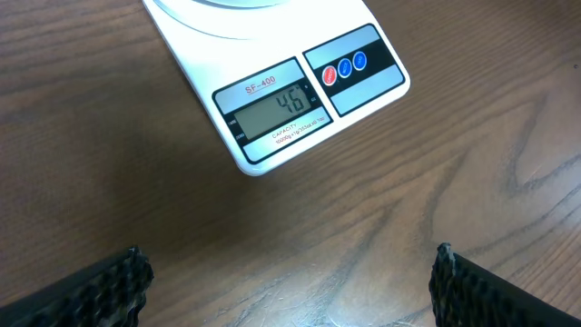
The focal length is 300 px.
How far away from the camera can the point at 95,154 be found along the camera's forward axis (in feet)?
0.623

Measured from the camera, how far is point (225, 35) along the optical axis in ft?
0.665

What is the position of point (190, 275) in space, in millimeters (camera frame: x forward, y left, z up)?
(180, 63, -68)

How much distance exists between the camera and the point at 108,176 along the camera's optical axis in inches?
7.39

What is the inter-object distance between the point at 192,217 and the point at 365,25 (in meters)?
0.192

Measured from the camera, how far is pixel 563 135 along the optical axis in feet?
0.851

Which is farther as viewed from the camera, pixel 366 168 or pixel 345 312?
pixel 366 168

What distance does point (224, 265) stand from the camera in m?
0.185

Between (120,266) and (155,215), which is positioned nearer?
(120,266)

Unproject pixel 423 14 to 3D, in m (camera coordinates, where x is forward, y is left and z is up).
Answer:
(0.271, -0.121, 0.138)

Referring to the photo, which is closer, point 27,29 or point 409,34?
point 27,29

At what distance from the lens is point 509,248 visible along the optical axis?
22.0 centimetres

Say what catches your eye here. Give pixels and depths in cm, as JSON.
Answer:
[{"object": "scale", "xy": [209, 54], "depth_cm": 20.0}]

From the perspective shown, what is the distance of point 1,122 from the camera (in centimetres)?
18.6

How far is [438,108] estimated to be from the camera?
244mm

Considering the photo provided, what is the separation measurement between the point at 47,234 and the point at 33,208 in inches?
0.74

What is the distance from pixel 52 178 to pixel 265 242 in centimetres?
13.9

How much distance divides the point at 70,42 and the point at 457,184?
30.5 centimetres
